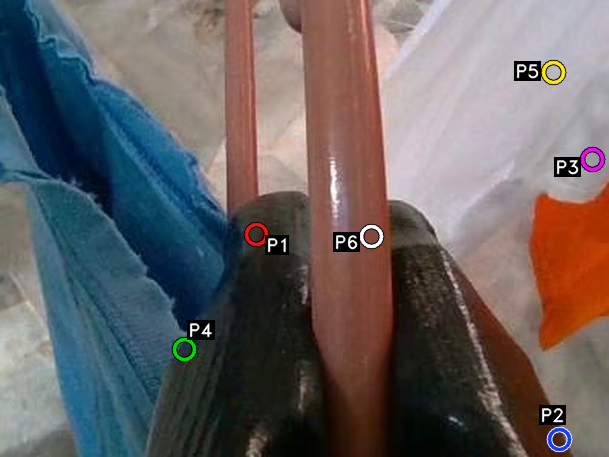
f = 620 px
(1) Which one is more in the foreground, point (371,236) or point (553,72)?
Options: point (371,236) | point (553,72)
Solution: point (371,236)
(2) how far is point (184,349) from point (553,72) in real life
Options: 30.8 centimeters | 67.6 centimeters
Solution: 67.6 centimeters
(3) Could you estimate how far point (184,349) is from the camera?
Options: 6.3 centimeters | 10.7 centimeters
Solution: 6.3 centimeters
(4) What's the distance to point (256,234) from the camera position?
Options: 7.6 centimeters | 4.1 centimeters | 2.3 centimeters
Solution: 7.6 centimeters
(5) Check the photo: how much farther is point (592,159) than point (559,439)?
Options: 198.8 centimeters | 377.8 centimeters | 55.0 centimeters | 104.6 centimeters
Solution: 55.0 centimeters
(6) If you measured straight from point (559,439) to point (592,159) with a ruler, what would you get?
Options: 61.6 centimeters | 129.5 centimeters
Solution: 61.6 centimeters
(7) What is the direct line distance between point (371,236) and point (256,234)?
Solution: 1.6 centimeters
